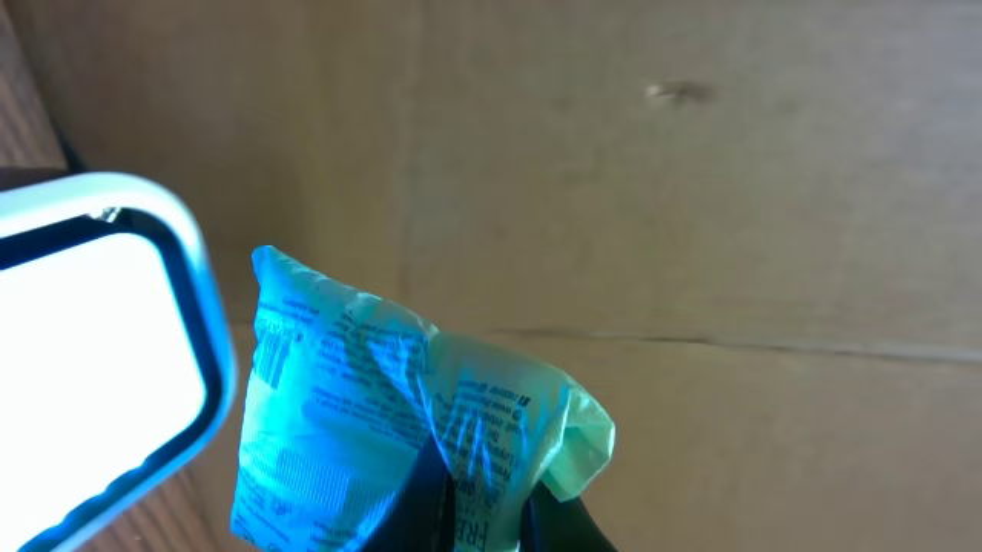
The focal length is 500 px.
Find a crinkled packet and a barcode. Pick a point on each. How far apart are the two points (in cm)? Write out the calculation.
Crinkled packet: pixel (370, 382), depth ≈ 9.4 cm
Barcode: pixel (273, 336), depth ≈ 10.4 cm
Offset in the image plane ≈ 2.4 cm
Depth offset = 10.4 - 9.4 = 1.0 cm
Total distance = sqrt(offset in the image plane^2 + depth offset^2) = sqrt(2.4^2 + 1.0^2) = 2.6 cm
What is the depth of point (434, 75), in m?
0.17
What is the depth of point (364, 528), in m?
0.09
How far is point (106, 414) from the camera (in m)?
0.12
